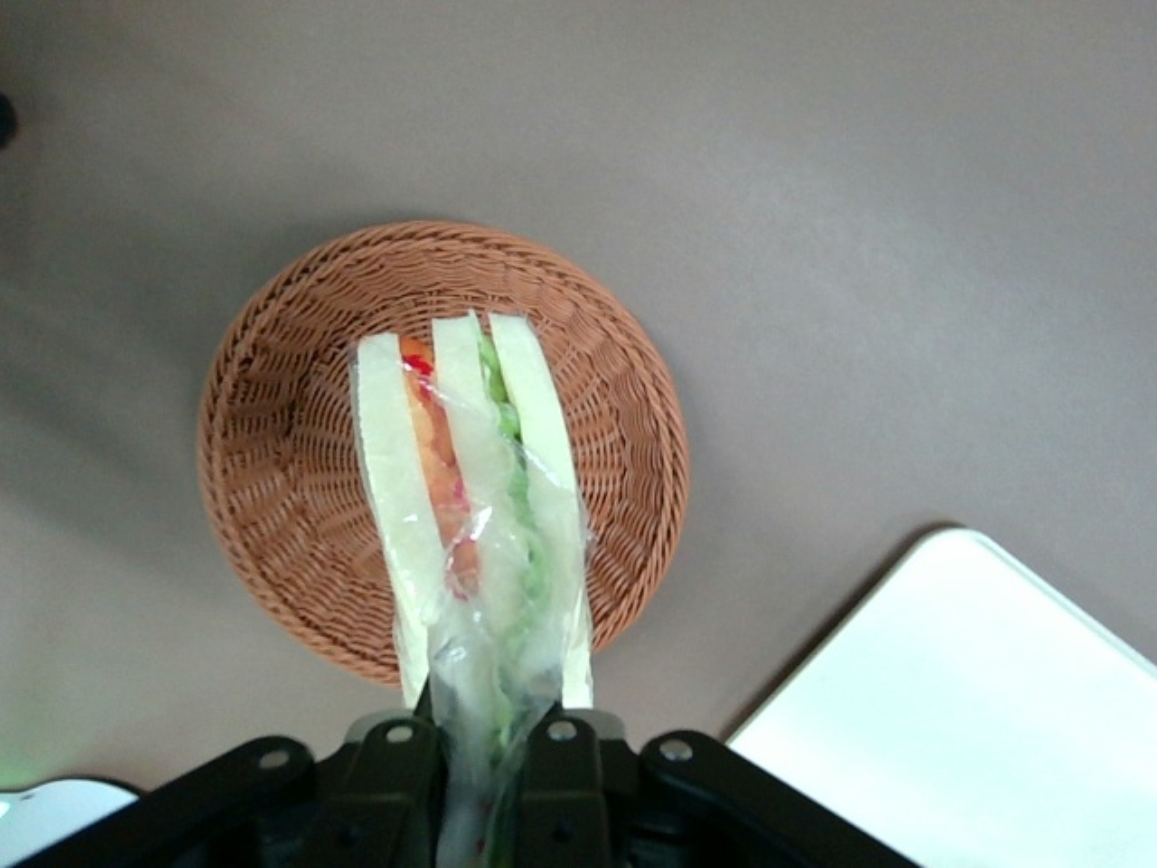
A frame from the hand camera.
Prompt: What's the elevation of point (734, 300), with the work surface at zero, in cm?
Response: 0.0 centimeters

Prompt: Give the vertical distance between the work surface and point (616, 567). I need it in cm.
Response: 3.6 centimeters

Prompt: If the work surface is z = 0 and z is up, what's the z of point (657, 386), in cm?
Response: 5.2 centimeters

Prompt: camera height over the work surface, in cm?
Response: 44.6 centimeters

